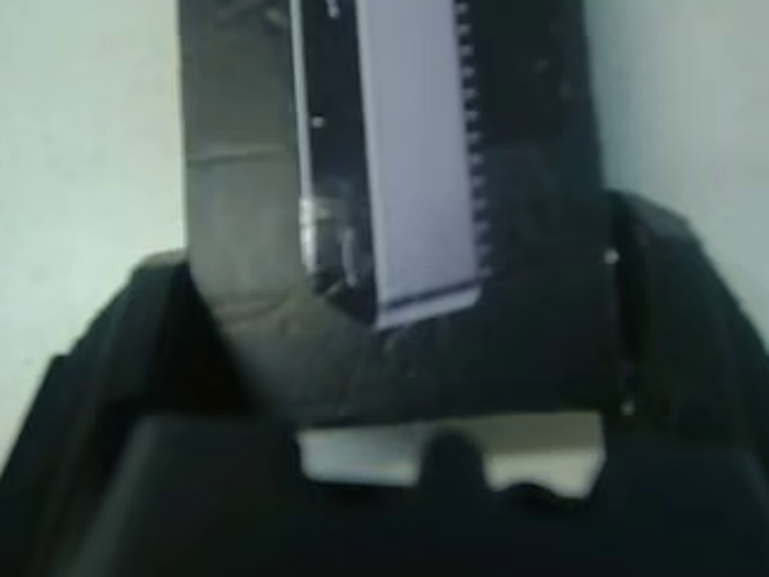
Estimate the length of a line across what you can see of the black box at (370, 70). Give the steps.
Physical size ≈ 5.8 cm
Opposite edges: (185, 82), (587, 58)
Size in pixels = √((587 - 185)² + (82 - 58)²) = 403 px
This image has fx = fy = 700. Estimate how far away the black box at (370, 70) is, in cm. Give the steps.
Distance from the camera = focal length × physical size / size in pixels = 700 × 5.8 / 403 = 10.1 cm
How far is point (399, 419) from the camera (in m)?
0.09
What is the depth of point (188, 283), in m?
0.10
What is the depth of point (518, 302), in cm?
9.2
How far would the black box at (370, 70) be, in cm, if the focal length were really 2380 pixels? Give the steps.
Distance from the camera = focal length × physical size / size in pixels = 2380 × 5.8 / 403 = 34.3 cm
